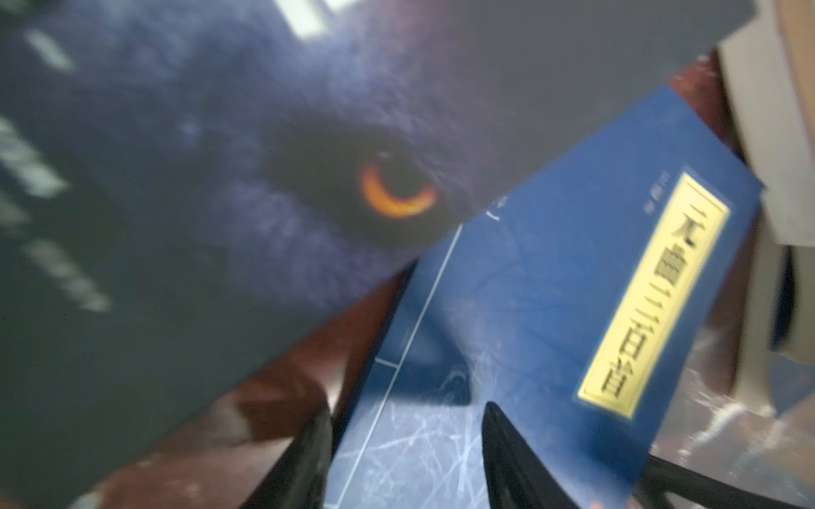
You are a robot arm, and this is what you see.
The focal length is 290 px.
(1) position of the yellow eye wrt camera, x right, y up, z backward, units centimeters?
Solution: (-0.3, 1.0, -6.9)
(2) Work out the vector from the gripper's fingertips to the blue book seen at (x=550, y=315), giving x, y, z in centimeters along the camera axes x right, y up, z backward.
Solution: (5.2, 3.0, -0.7)
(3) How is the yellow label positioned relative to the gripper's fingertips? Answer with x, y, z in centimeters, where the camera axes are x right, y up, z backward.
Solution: (11.5, 6.4, -1.8)
